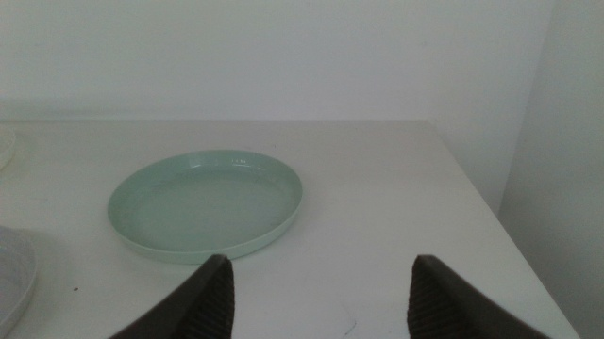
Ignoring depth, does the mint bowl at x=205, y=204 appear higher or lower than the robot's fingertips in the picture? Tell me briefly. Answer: The mint bowl at x=205, y=204 is higher in the picture.
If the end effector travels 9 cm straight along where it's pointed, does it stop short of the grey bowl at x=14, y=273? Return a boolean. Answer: true
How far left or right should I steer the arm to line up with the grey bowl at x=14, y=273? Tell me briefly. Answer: Best guess: 24.4 cm left.
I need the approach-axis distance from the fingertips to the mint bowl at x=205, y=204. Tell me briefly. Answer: That'd be 30.4 cm.
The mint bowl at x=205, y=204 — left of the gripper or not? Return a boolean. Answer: true
